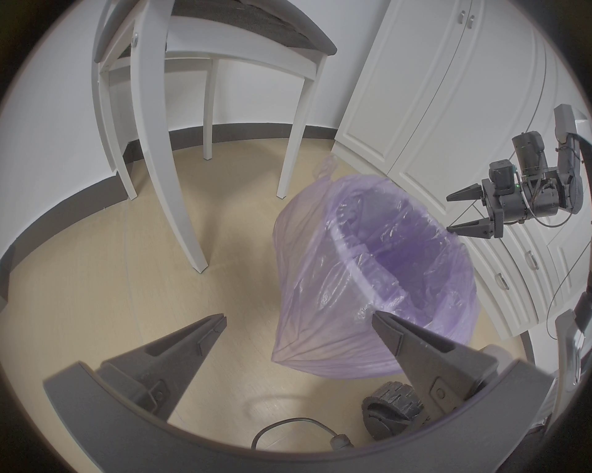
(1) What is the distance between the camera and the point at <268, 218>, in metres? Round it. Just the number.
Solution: 0.45
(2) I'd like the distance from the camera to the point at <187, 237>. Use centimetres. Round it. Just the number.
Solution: 22
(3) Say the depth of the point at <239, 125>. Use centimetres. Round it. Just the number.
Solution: 67
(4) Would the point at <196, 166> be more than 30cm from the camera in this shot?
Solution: Yes
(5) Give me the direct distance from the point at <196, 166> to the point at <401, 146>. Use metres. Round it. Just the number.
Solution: 0.90
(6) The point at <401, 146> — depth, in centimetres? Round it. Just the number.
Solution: 61
